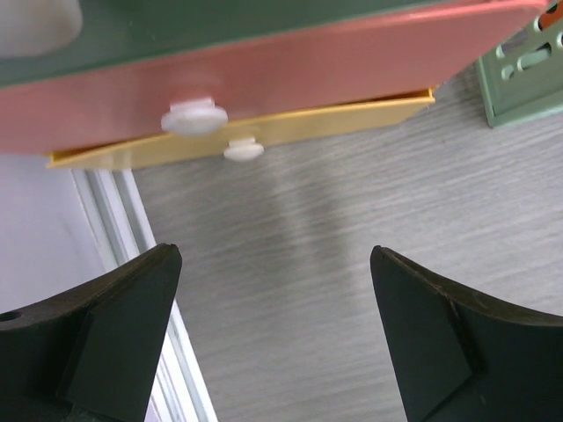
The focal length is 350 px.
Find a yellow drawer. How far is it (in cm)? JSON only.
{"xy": [274, 129], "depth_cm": 17.1}
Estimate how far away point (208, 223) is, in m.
0.232
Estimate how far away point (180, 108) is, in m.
0.109
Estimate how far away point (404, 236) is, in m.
0.220
